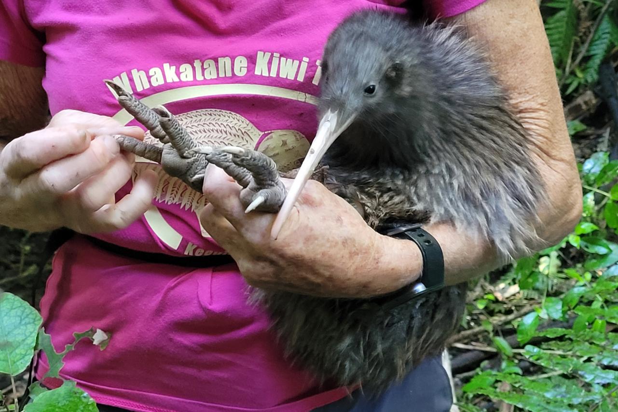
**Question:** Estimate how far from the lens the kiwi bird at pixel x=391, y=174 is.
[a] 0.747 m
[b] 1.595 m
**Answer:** a

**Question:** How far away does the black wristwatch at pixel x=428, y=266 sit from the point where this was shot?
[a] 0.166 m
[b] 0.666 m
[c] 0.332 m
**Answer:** b

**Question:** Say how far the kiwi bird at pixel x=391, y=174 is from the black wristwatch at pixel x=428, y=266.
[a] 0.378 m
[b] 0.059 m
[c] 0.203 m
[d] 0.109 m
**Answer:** d

